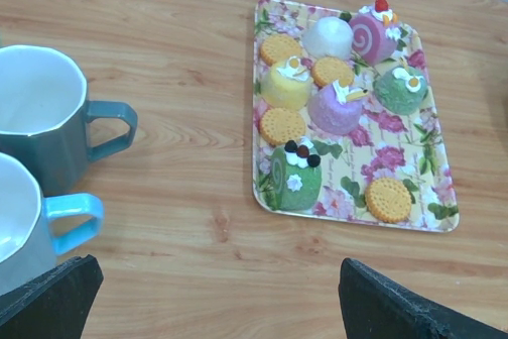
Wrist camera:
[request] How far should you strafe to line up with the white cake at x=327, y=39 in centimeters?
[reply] 12.6 centimetres right
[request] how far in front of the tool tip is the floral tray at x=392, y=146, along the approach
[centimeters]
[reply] 27.9 centimetres
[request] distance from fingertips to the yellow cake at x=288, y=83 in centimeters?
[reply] 35.1 centimetres
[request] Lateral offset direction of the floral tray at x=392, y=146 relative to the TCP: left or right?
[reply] right
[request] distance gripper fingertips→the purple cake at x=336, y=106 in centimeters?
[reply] 35.0 centimetres
